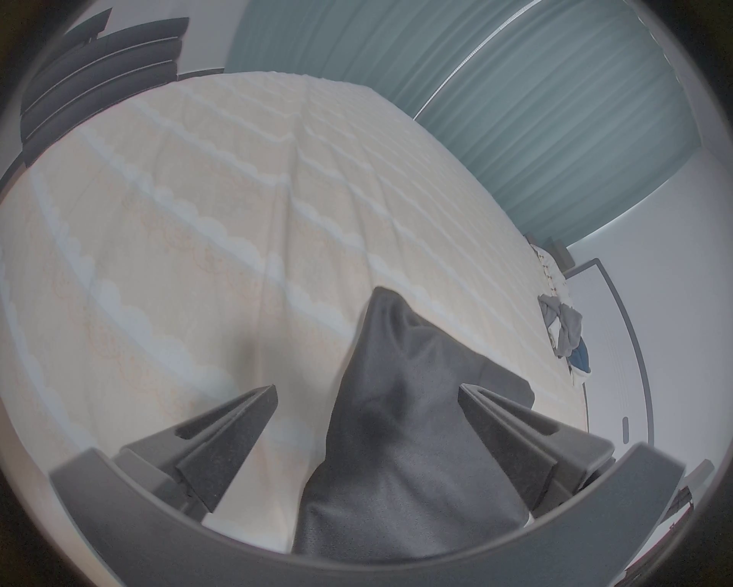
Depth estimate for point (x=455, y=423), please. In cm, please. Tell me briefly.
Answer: Point (x=455, y=423) lies at roughly 14.1 cm from the camera.
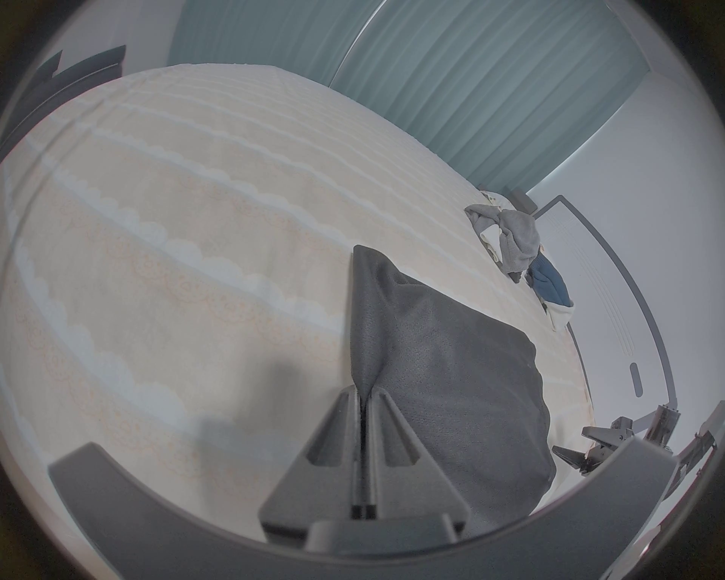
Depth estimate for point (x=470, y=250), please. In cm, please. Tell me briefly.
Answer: Point (x=470, y=250) lies at roughly 32.7 cm from the camera.
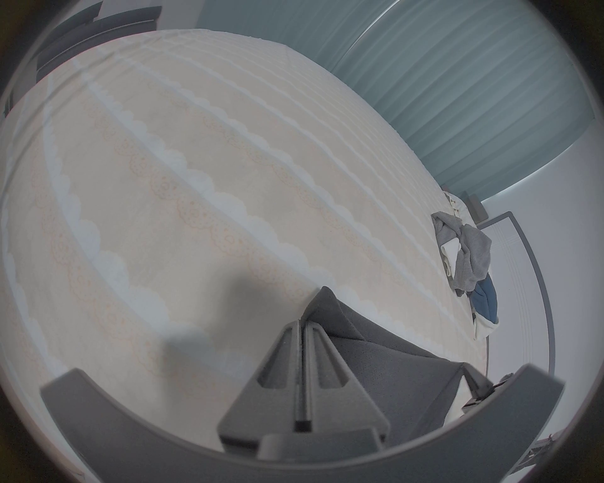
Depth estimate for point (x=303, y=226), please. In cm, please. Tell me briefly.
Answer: Point (x=303, y=226) lies at roughly 13.1 cm from the camera.
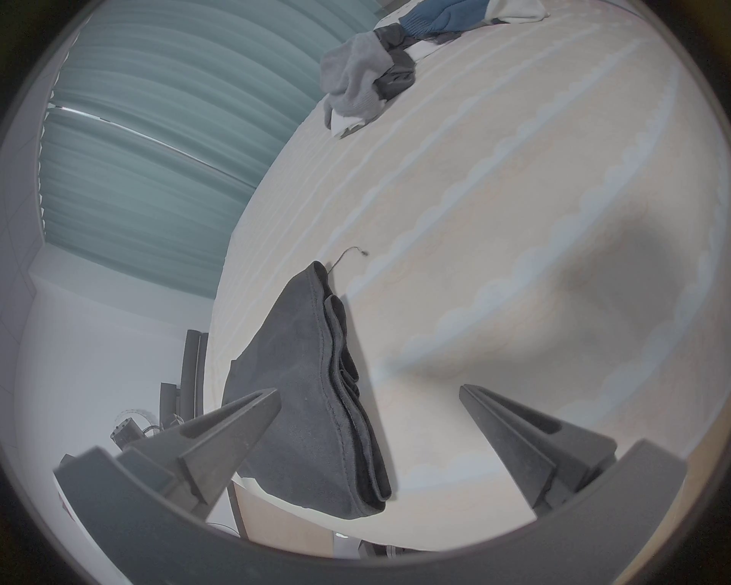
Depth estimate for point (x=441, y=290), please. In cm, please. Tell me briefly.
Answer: Point (x=441, y=290) lies at roughly 12.0 cm from the camera.
